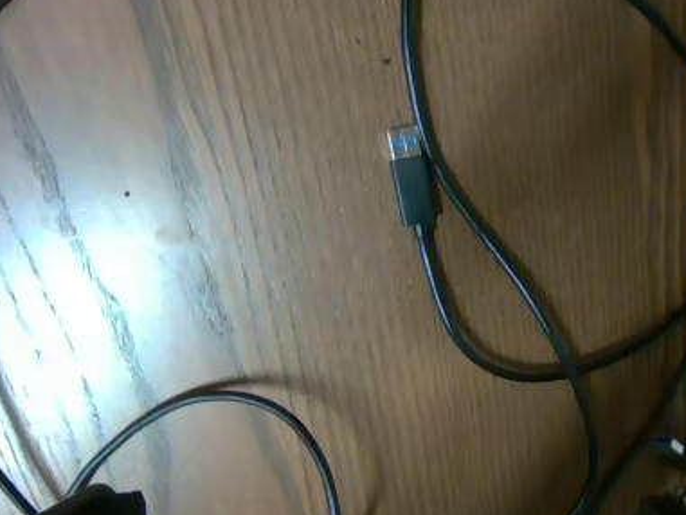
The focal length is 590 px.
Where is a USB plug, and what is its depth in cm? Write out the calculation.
Position in the image: (411, 170)
Endpoints: (402, 126), (421, 224)
Size in the image = √((421 - 402)² + (224 - 126)²) = 100 px
Real size ≈ 4.0 cm
Distance = focal length × real size / size in the image = 590 × 4.0 / 100 = 23.6 cm
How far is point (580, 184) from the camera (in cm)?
25.5
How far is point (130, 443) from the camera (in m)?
0.262
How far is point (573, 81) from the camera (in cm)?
24.4
